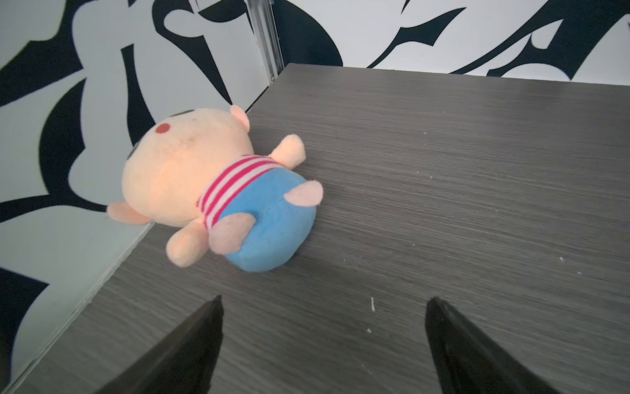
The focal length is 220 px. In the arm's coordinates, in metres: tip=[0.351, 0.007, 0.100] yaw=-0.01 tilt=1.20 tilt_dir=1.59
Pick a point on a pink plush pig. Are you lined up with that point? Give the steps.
Pink plush pig: pixel (204, 177)
Going straight down, the gripper lands at: (330, 349)
Offset right in the picture ≈ -0.090 m
Offset up in the picture ≈ 0.094 m
Picture right, in the arm's axes = (cos(yaw), sin(yaw)) = (cos(-0.01), sin(-0.01)) = (1.000, -0.010)
Picture up, in the arm's axes = (-sin(yaw), cos(yaw)) = (0.010, 1.000)
Move = offset right · picture right + offset up · picture up = -0.090 · (1.000, -0.010) + 0.094 · (0.010, 1.000) = (-0.089, 0.095) m
Target = tip + move = (0.351, 0.007) + (-0.089, 0.095) = (0.262, 0.102) m
Length of the move = √((-0.089)² + 0.095²) = 0.130 m
Lined up (within 0.02 m)? 0.130 ≥ 0.02, so no
